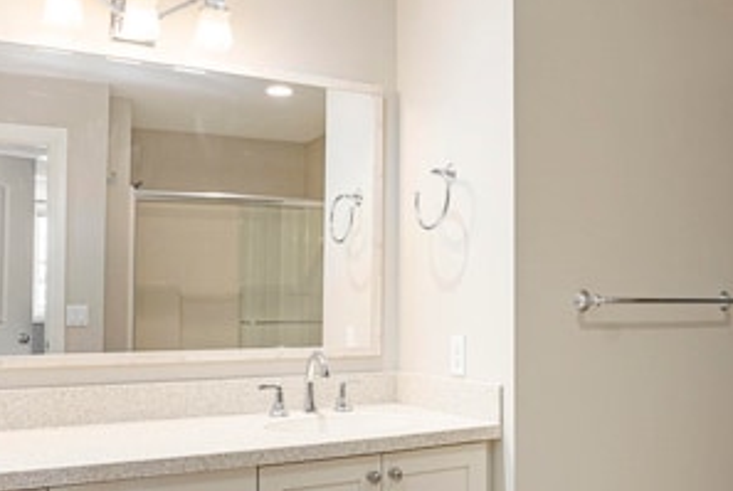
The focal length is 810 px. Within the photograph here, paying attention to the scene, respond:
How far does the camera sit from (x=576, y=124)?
2.32 metres

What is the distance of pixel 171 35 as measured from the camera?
2502mm

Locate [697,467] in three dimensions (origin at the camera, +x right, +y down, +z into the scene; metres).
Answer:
(1.06, 0.71, 2.48)

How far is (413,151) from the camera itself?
8.80ft

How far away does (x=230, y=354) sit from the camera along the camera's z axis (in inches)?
98.5

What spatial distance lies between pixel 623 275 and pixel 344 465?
1014 millimetres

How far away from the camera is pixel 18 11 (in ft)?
7.60

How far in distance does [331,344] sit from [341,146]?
2.13 ft

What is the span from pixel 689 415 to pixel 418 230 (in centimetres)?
104

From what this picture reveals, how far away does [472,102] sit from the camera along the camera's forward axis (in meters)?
2.39

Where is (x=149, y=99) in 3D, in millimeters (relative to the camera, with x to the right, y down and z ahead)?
(-630, -420, 2479)

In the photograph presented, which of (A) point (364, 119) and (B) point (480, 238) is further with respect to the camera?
(A) point (364, 119)

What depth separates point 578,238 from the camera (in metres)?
2.30

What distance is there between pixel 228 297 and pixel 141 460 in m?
0.84

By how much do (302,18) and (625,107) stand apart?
3.47 feet

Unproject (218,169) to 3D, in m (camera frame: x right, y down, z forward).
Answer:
(-0.45, -0.23, 2.57)

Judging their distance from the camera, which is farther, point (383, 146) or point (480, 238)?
point (383, 146)

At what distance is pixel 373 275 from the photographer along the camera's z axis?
270 cm

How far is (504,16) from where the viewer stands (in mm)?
2272

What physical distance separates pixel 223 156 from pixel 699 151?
1.51 m

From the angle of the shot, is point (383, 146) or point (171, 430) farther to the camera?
point (383, 146)
